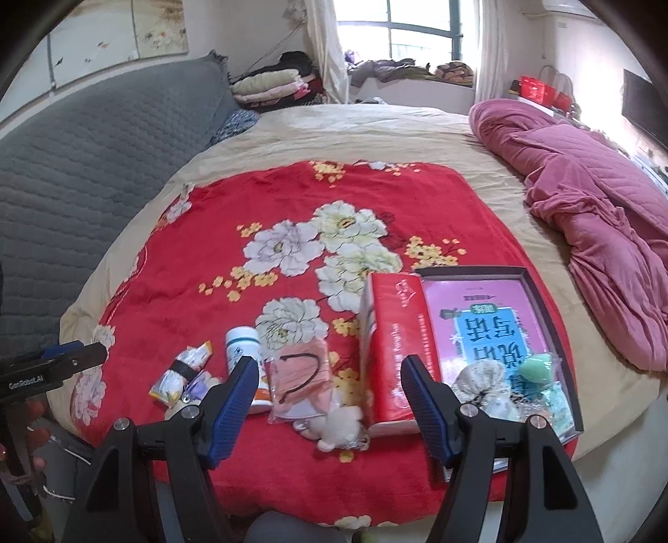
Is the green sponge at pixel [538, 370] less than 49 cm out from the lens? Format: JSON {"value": true}
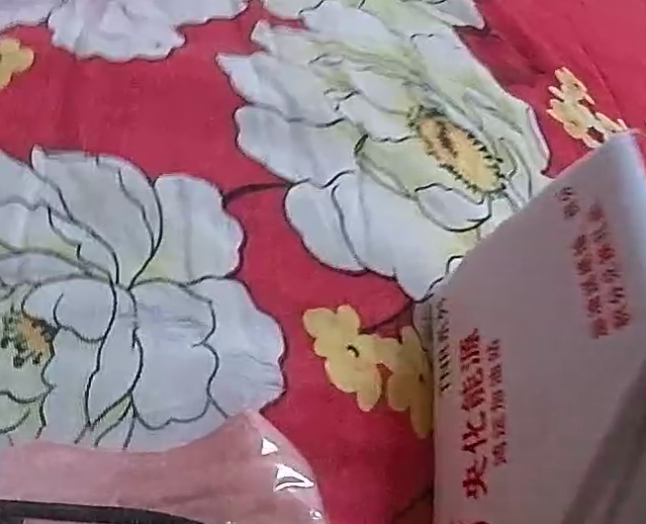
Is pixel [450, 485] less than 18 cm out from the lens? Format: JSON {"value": true}
